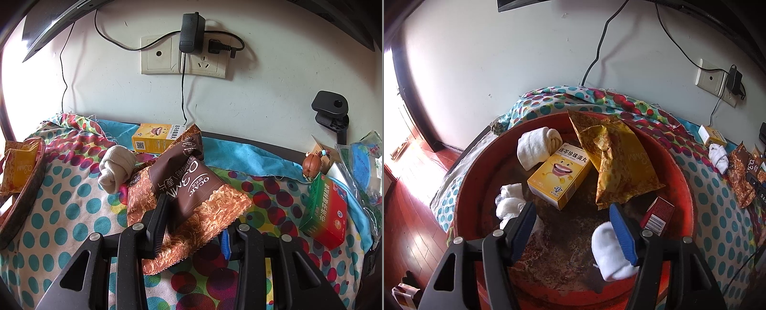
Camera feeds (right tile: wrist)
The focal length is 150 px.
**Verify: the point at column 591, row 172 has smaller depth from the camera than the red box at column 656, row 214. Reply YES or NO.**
NO.

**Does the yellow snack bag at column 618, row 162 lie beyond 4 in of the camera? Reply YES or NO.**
YES.

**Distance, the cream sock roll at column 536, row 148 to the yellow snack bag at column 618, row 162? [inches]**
4.5 in.

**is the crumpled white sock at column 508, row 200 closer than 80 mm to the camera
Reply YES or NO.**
NO.

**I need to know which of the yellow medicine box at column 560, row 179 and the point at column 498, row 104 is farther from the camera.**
The point at column 498, row 104.

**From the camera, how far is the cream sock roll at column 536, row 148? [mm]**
205 mm.

